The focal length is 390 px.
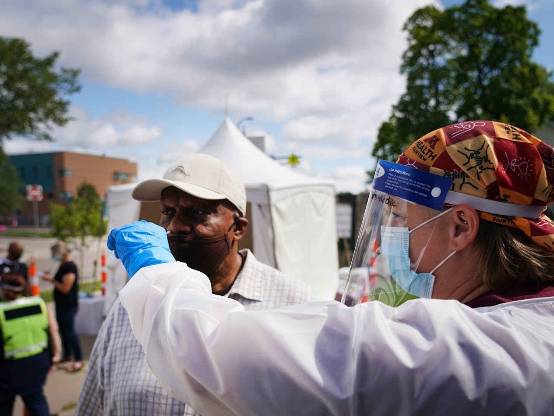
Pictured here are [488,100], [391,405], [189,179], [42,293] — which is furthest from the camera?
[488,100]

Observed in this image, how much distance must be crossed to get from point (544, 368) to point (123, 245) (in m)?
1.10

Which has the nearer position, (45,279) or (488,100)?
(45,279)

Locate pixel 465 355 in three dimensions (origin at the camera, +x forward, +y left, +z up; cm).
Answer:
(73, -34, -27)

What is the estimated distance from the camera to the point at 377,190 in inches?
48.4

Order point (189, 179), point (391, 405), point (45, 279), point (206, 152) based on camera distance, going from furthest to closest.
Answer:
point (206, 152) > point (45, 279) > point (189, 179) > point (391, 405)

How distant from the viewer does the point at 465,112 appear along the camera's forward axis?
17547 mm

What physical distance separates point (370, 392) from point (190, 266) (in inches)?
51.3

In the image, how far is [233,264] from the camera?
202 centimetres

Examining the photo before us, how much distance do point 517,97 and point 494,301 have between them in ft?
65.7

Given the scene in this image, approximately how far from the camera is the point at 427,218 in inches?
43.4

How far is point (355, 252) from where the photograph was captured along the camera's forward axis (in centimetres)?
133

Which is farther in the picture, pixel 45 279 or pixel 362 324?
pixel 45 279

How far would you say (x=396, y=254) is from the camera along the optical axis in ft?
3.97

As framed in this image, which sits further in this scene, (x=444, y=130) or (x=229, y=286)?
(x=229, y=286)

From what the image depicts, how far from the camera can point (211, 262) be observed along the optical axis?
1.89 metres

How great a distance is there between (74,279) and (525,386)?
580 cm

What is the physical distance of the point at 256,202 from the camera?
20.1ft

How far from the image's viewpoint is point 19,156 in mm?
52222

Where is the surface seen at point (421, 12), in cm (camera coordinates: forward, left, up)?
(1866, -680, 923)

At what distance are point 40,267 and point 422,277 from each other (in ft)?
56.6

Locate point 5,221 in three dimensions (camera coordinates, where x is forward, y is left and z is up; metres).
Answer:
(45.27, 32.07, -1.61)

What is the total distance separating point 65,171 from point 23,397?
5191 centimetres
